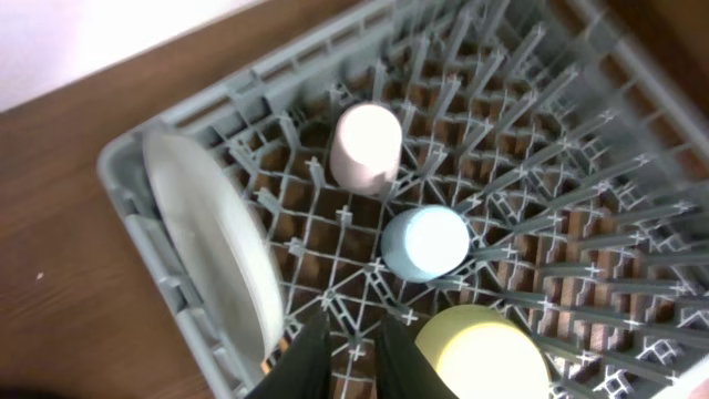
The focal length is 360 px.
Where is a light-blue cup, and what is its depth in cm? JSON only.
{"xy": [424, 236], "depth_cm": 30.2}
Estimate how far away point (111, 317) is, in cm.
38.6
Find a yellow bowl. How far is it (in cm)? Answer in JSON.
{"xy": [483, 356], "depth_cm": 29.6}
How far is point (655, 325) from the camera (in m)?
0.366
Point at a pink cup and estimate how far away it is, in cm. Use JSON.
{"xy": [366, 153], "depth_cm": 31.9}
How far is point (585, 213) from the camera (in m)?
0.404
